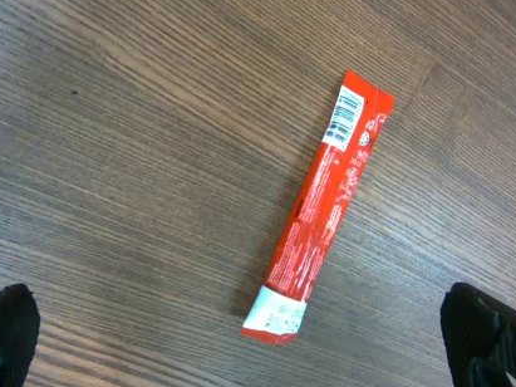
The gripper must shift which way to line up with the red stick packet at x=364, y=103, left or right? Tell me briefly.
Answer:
My answer: right.
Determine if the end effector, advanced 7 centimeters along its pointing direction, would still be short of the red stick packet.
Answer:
Yes
